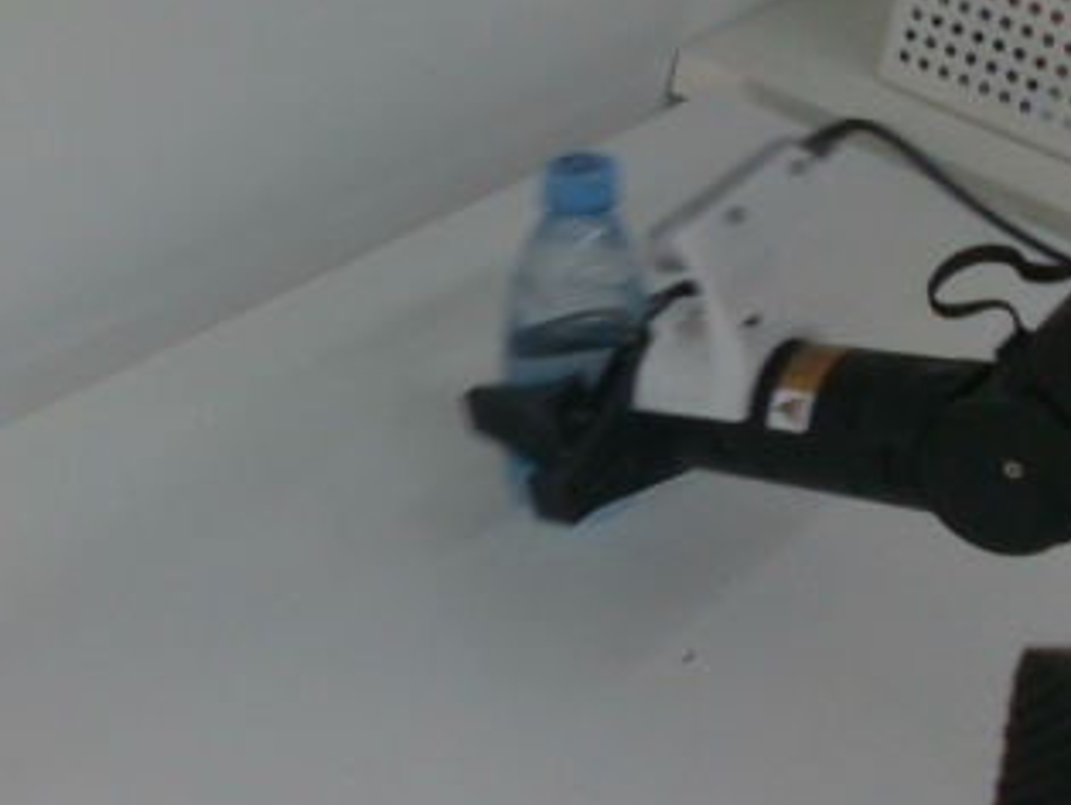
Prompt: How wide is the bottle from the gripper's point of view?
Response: 5.0cm

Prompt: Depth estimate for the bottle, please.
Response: 64.5cm

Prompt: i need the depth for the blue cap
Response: 64.5cm

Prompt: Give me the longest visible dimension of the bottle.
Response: 9.2cm

